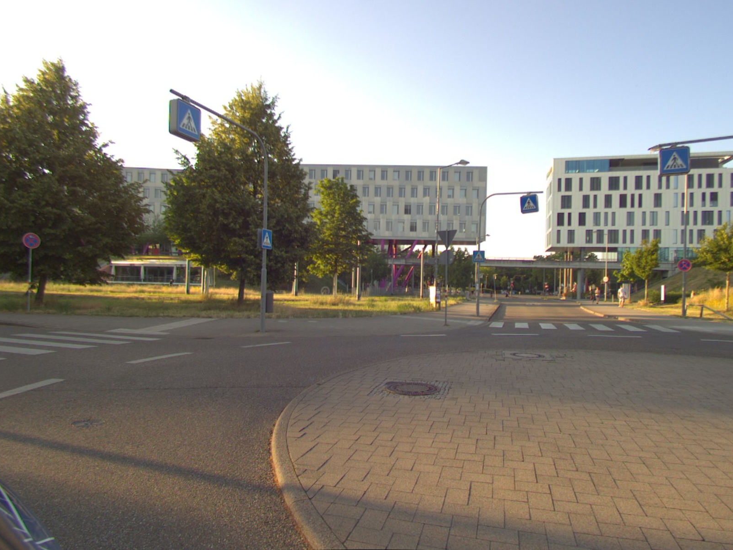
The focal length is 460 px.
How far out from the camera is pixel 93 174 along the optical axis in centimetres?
2136

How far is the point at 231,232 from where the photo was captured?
69.0ft

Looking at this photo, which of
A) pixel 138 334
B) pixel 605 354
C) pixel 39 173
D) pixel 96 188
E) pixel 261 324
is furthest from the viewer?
pixel 96 188

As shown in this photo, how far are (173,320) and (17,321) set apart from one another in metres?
5.15

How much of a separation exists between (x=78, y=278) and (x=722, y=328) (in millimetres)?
26082

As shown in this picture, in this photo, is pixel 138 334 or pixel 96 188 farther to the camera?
pixel 96 188

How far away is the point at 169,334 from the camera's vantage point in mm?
14244

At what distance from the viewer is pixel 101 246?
20.6 m

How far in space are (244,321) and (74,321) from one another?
593 centimetres

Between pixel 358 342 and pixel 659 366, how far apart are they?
6.86 meters

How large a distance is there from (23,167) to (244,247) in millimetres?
10273

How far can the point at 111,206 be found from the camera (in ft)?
68.5

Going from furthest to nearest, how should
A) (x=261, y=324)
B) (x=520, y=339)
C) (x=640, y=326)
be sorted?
(x=640, y=326)
(x=261, y=324)
(x=520, y=339)

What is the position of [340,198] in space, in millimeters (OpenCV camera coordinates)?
(-1733, -4919, 30405)

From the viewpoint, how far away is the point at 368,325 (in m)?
17.2

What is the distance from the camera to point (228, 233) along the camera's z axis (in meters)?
20.9

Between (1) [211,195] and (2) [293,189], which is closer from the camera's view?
(1) [211,195]

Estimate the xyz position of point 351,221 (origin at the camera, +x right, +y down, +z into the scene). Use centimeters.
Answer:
(-99, -343, 3011)

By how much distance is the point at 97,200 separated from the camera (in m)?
21.0

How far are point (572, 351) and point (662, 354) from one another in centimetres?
180

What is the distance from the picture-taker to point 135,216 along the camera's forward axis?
2233cm

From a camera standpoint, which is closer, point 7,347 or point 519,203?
point 7,347

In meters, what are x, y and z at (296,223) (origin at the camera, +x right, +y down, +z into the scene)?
(-3.21, -2.27, 21.00)
